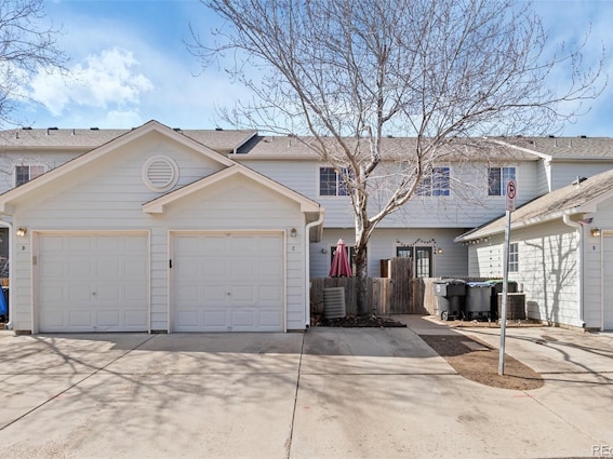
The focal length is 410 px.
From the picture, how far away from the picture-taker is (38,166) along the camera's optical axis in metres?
16.0

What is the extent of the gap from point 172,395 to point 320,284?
23.9ft

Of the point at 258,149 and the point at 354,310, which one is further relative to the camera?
the point at 258,149

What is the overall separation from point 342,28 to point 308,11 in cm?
80

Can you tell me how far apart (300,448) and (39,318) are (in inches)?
318

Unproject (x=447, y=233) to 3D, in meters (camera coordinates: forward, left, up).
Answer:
(16.61, -5.75, -0.18)

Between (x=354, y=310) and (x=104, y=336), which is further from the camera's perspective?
(x=354, y=310)

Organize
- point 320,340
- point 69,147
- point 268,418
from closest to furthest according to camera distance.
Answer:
1. point 268,418
2. point 320,340
3. point 69,147

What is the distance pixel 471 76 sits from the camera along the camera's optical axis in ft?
28.2

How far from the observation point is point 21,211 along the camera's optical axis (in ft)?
30.3

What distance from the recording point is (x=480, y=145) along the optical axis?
9851 millimetres

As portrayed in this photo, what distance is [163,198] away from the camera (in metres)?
8.98

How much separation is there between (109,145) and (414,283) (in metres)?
9.54

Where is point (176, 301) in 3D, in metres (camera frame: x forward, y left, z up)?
(9.24, 2.90, -1.62)

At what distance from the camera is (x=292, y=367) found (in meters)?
6.38

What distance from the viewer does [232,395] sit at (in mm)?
5175

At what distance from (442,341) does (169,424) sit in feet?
18.9

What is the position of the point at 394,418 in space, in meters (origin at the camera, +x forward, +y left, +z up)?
(4.45, -0.96, -2.06)

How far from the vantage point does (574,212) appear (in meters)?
9.19

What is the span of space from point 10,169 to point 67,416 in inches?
573

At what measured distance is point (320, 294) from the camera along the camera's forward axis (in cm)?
1206

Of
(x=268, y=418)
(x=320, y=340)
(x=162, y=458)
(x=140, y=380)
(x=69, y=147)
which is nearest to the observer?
(x=162, y=458)

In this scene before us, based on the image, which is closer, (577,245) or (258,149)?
(577,245)
